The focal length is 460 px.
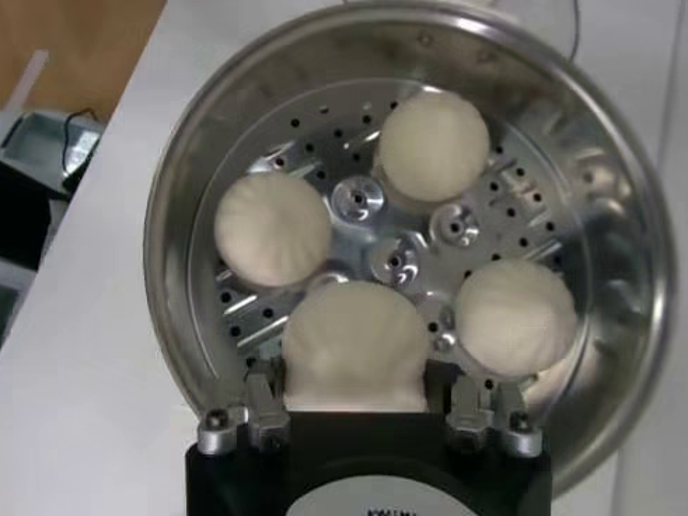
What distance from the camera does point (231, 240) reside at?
280mm

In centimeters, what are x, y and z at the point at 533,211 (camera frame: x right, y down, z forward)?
(13.7, -3.4, 33.7)

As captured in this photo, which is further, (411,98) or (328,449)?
(411,98)

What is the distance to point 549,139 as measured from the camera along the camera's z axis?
0.33m

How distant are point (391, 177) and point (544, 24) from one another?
1.245 ft

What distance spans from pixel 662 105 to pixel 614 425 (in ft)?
1.53

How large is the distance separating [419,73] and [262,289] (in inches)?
7.67

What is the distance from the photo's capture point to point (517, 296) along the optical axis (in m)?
0.28

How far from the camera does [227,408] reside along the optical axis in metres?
0.15

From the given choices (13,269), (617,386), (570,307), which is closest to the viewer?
(617,386)

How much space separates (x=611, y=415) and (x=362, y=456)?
15.8cm

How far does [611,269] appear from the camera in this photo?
0.975 ft

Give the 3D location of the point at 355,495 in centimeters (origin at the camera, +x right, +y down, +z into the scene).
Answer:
(0.3, 6.2, 11.9)

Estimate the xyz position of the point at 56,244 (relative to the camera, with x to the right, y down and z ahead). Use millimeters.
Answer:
(-289, -13, 451)

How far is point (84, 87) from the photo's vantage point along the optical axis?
1302mm

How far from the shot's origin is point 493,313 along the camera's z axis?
285 mm

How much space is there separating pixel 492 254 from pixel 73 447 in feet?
1.31

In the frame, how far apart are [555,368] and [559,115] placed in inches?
6.51

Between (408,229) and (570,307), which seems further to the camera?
(408,229)

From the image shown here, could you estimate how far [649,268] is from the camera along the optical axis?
0.844 feet

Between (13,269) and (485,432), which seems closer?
(485,432)

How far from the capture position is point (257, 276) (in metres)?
0.29

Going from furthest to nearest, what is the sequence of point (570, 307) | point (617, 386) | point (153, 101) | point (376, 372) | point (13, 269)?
point (13, 269) → point (153, 101) → point (570, 307) → point (617, 386) → point (376, 372)
